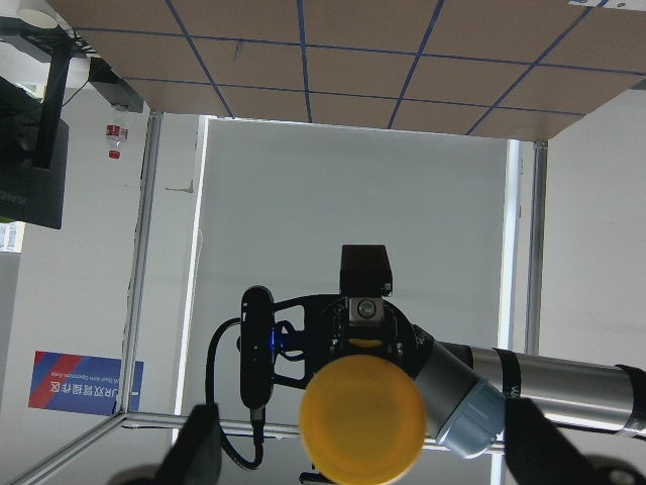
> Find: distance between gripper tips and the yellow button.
11.7 cm
